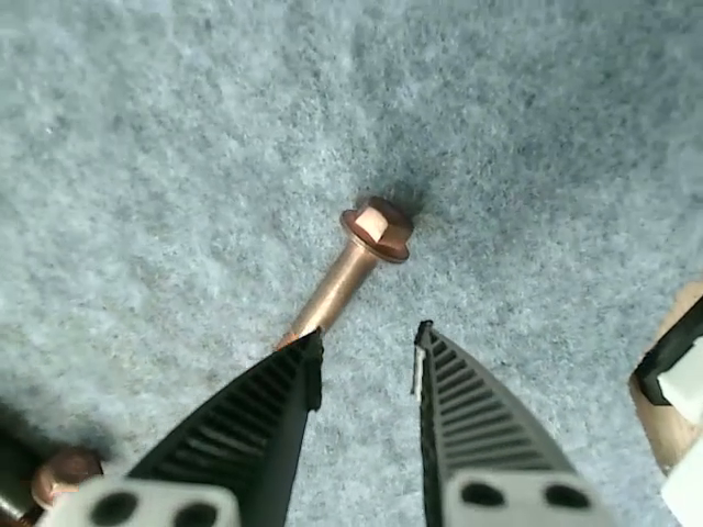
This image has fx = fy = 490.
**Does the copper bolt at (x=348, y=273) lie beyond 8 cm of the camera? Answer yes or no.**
yes

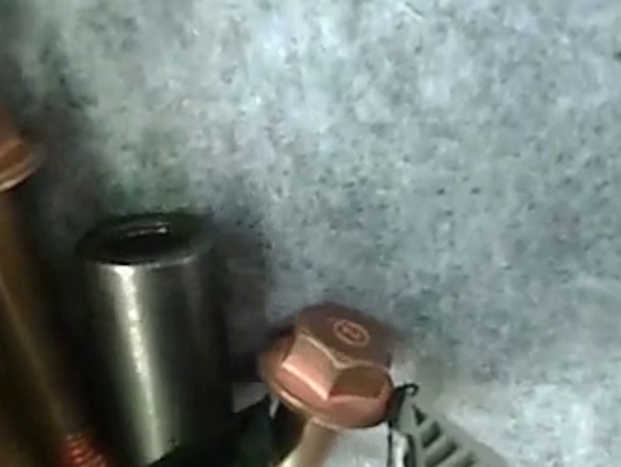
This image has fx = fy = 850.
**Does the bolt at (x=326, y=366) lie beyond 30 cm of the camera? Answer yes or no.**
no

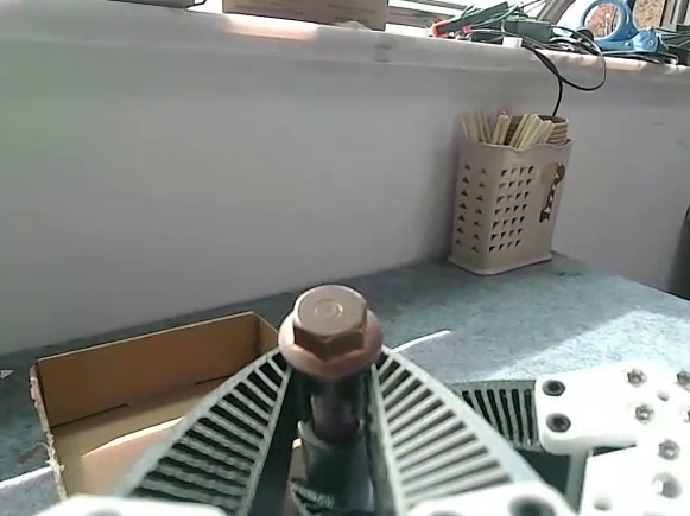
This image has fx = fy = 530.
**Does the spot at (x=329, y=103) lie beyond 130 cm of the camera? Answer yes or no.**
no

